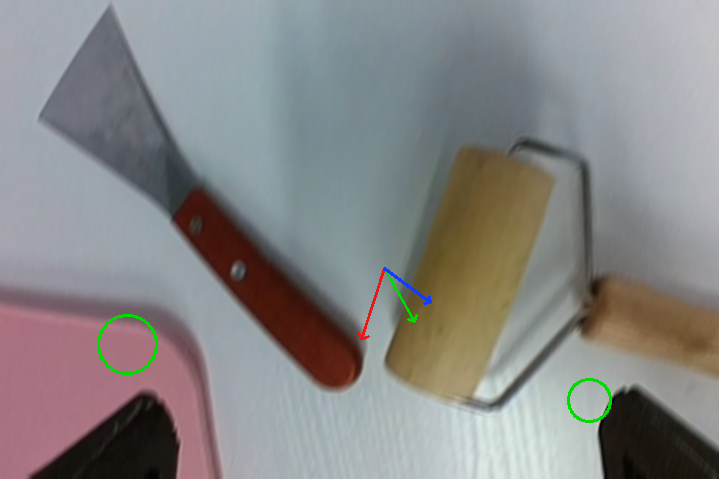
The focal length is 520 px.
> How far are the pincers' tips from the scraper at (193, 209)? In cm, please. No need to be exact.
17
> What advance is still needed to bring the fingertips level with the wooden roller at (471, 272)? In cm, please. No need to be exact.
9
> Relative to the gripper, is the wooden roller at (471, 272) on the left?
no
